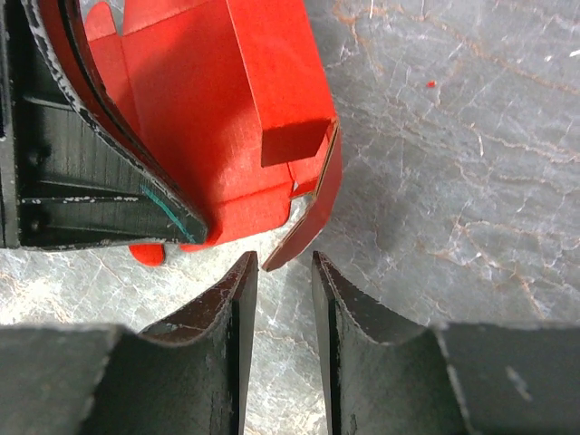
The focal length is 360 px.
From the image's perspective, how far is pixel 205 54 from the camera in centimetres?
20.3

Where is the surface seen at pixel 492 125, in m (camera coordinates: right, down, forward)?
(0.100, -0.045, 0.173)

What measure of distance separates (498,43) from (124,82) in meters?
0.208

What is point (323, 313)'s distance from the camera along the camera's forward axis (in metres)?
0.135

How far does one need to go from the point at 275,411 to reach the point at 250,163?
0.127 metres

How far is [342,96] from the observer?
191mm

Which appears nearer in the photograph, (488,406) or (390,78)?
(488,406)

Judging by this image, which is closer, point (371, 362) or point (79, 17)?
point (371, 362)

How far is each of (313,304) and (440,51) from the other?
0.482ft

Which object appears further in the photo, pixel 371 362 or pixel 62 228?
pixel 62 228

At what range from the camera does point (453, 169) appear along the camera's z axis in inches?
6.82

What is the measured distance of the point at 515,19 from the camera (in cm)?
17.8

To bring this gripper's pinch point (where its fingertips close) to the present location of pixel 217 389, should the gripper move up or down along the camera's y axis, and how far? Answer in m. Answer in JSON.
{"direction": "down", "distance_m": 0.020}

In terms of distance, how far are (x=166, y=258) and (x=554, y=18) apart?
9.25 inches

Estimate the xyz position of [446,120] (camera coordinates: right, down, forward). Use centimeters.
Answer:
(7.9, -4.9, 17.7)

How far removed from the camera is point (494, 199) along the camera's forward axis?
0.167m

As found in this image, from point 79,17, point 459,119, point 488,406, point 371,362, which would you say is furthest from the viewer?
point 459,119

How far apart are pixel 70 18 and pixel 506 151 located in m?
0.197

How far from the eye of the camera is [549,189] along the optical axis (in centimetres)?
16.3

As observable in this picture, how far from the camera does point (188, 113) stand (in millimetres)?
202

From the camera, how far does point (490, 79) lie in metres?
0.176

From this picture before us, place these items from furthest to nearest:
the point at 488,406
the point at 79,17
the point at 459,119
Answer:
the point at 459,119, the point at 79,17, the point at 488,406

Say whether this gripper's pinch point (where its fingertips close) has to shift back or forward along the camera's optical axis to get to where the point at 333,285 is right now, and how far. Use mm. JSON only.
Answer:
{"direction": "back", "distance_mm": 41}

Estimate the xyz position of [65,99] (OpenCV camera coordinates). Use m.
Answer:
(-0.081, -0.043, 0.127)

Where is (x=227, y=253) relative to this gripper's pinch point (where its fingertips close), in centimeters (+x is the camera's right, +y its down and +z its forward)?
(-3.1, 0.1, 4.1)

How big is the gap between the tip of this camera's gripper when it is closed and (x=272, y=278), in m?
0.037

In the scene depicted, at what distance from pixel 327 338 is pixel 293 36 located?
3.85 inches
